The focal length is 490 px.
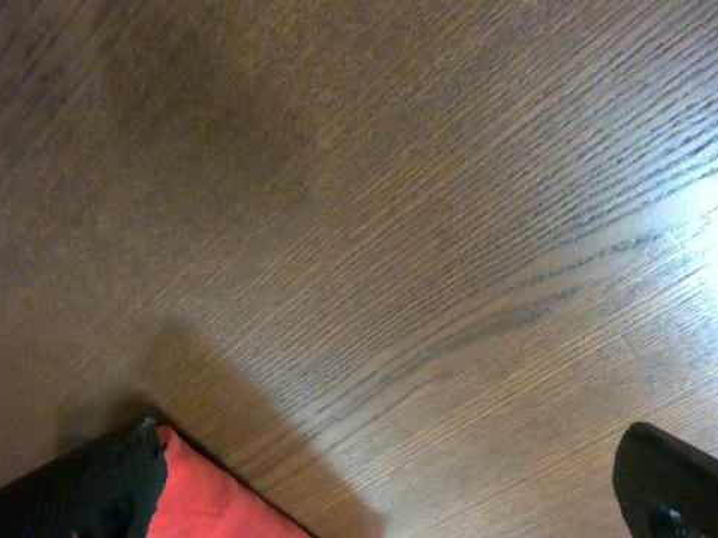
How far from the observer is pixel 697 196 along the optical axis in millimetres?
162

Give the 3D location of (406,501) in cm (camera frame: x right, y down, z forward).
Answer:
(2.4, 11.5, 23.8)

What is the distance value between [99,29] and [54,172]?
0.054 metres

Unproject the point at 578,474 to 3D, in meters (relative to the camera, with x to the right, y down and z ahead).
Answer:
(0.104, 0.097, 0.222)

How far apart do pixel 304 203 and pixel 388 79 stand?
0.052 metres

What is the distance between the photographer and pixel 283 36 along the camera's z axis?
0.504 ft

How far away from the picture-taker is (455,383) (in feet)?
0.672

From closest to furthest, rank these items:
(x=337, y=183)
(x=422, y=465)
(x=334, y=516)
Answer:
(x=337, y=183) < (x=422, y=465) < (x=334, y=516)

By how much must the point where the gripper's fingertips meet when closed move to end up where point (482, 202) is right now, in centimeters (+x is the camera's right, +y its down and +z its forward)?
(3.8, -5.8, 7.6)

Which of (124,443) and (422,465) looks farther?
(422,465)

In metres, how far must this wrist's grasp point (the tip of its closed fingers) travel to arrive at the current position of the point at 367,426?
0.130

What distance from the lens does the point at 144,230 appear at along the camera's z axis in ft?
0.614

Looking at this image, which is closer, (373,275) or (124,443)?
(124,443)

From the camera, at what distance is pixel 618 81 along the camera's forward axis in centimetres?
14.9

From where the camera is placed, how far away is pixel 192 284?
196mm

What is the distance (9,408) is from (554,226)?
0.253 m

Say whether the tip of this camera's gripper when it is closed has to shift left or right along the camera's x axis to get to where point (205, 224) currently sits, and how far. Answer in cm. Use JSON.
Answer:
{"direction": "left", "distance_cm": 6.2}

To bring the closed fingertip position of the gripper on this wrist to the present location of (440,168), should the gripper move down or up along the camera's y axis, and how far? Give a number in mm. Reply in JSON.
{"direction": "up", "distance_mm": 69}

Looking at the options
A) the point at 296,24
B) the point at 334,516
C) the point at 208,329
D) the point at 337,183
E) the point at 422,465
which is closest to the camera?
the point at 296,24

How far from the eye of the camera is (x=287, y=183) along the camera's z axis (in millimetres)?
174

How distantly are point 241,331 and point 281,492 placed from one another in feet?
0.311

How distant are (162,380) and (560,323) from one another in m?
0.171

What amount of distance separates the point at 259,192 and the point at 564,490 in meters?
0.197

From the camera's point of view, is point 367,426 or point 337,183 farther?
point 367,426

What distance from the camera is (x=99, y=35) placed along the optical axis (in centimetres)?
15.9

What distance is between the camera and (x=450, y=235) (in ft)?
0.580

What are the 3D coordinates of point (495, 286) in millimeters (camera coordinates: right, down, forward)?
(53, 7, 184)
